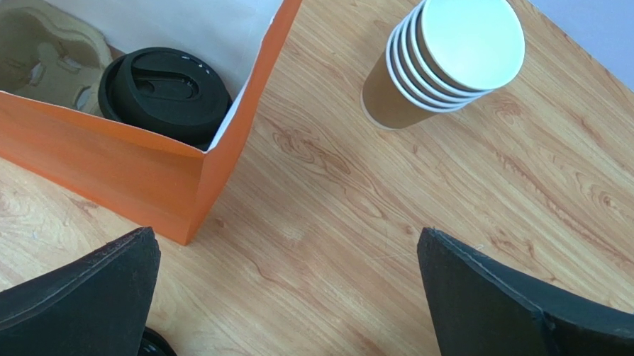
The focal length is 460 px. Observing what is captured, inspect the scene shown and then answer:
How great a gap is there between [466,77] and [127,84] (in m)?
0.23

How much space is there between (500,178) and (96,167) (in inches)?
16.42

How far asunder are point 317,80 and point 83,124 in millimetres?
343

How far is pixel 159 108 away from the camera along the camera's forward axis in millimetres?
273

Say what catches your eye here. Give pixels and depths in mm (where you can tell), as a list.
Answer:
- orange paper bag (56,141)
- takeout coffee (164,93): 286 mm

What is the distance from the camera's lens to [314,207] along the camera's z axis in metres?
0.43

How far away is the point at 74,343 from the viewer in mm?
90

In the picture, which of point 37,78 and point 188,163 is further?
point 37,78

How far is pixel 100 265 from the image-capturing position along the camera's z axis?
0.11 metres

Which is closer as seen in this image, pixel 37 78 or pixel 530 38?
pixel 37 78

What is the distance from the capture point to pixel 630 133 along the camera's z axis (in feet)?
1.87

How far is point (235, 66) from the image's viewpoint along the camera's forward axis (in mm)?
304

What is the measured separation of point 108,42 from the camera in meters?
0.34

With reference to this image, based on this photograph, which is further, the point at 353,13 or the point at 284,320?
the point at 353,13

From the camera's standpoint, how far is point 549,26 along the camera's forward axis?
571 millimetres

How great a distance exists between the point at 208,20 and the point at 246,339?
0.843 feet

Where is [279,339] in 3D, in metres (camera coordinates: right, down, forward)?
(-0.033, 0.140, 0.392)

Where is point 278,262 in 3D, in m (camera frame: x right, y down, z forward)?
(-0.035, 0.075, 0.407)
